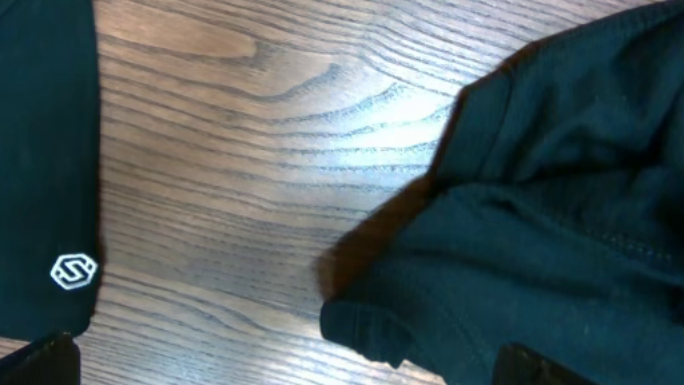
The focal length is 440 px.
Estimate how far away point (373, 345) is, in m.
0.185
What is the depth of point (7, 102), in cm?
19.9
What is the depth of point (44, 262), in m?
0.202
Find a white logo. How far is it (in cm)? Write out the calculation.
Pixel: (74, 273)
Endpoints: (56, 262), (92, 280)
Span in the image = √((92 - 56)² + (280 - 262)²) = 40 px
Physical span ≈ 1.8 cm
Depth = focal length · physical span / span in the image = 440 · 1.8 / 40 = 19.8 cm
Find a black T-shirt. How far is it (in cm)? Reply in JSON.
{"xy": [567, 203], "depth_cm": 19.1}
